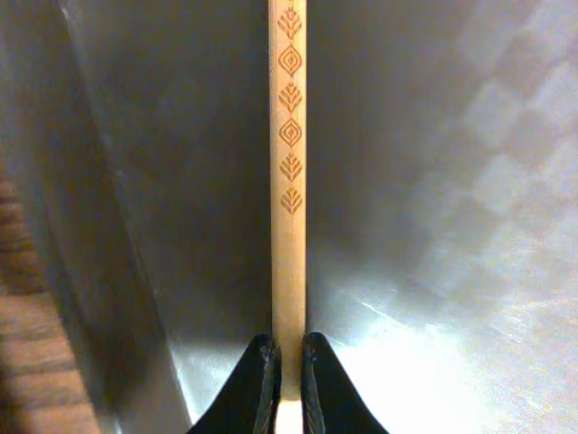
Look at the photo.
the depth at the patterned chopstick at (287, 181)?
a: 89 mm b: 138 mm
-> a: 89 mm
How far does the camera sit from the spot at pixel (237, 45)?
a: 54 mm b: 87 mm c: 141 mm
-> b: 87 mm
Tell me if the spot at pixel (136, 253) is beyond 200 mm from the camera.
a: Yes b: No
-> b: No
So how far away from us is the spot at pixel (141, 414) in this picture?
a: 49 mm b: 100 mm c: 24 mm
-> b: 100 mm
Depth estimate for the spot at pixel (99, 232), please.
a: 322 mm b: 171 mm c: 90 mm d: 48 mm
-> c: 90 mm
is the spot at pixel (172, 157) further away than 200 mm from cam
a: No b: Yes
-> a: No
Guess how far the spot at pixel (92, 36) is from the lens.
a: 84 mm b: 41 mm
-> a: 84 mm
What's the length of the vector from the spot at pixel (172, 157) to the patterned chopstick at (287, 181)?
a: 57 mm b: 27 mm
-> b: 27 mm
